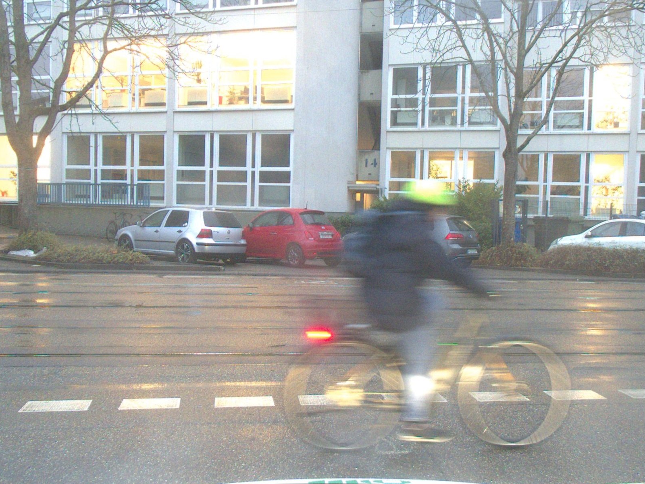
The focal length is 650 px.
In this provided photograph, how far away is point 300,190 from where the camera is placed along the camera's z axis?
81.1 feet

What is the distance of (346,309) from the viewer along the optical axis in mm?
3912

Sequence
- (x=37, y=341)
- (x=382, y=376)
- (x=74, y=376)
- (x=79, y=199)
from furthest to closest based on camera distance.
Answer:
(x=79, y=199) > (x=37, y=341) > (x=74, y=376) > (x=382, y=376)

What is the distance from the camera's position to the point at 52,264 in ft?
49.1

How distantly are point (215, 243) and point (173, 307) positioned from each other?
6631mm

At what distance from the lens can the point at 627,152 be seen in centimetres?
2904

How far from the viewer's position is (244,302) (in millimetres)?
10111

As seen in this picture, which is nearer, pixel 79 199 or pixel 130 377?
pixel 130 377

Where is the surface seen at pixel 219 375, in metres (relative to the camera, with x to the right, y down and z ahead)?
(-0.94, 1.16, 5.92)

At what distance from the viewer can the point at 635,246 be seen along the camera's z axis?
1856cm

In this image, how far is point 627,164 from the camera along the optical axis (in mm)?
29055

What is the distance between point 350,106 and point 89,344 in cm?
2498

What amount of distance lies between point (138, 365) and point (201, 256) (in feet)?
33.2

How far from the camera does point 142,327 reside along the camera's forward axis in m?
7.82

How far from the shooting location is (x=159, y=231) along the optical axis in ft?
55.9

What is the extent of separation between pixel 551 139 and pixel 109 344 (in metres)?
26.9

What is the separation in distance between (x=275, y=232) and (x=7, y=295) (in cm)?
816

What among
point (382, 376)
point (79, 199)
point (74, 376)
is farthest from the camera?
point (79, 199)

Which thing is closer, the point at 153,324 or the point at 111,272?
the point at 153,324

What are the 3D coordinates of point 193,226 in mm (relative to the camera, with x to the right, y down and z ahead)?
(-3231, -362, 16283)

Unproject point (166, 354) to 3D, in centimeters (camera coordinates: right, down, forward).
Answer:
(-157, 108, 657)

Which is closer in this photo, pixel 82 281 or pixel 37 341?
pixel 37 341

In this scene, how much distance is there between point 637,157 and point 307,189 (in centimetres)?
1512
